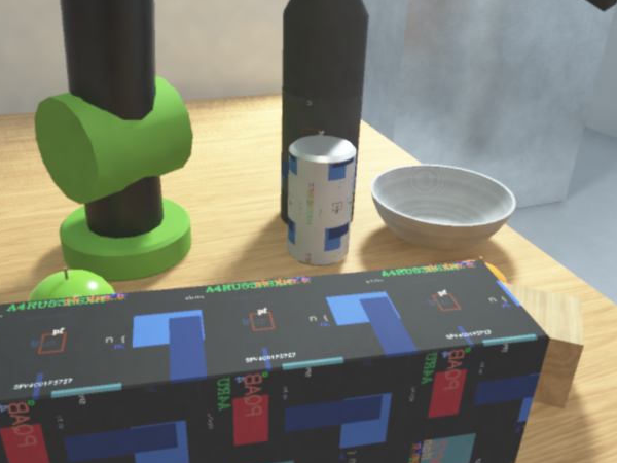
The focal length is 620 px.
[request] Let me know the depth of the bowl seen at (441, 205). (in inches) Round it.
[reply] 29
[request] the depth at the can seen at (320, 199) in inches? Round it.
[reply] 24
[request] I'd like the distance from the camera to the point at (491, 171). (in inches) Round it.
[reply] 85
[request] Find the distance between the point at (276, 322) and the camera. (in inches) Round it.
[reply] 9
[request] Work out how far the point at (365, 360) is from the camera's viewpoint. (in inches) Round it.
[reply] 9
